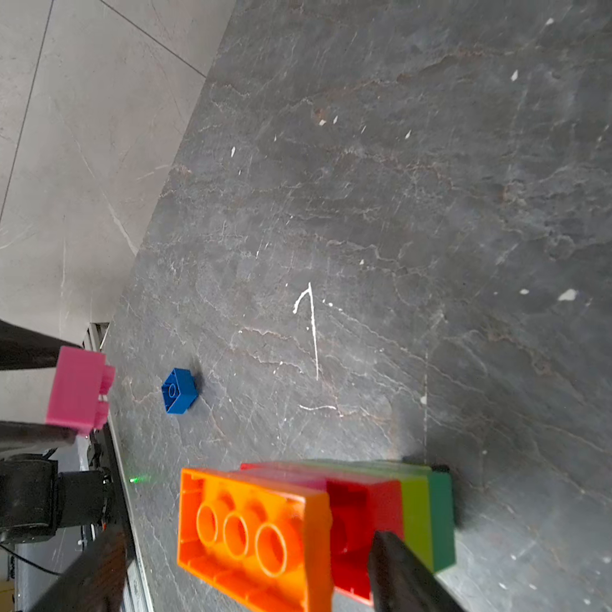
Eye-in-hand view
Input: If a push sent the green block at pixel <410, 497> sliding away from the blue lego brick at pixel <180, 392>, which direction would it head from the camera's viewpoint, right or left? Format: JSON
Output: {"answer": "right"}
Input: Towing the green block at pixel <410, 497> and the blue lego brick at pixel <180, 392> away from the lens together, is the blue lego brick at pixel <180, 392> the trailing one? Format: JSON
Output: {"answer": "no"}
Input: If you numbered the green block at pixel <410, 497> and the blue lego brick at pixel <180, 392> from left to right, which would get number 1: the blue lego brick at pixel <180, 392> or the green block at pixel <410, 497>? Format: JSON
Output: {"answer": "the blue lego brick"}
Input: Would it be incorrect to say the green block at pixel <410, 497> sits farther from the lens than the blue lego brick at pixel <180, 392>? Format: JSON
Output: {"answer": "yes"}
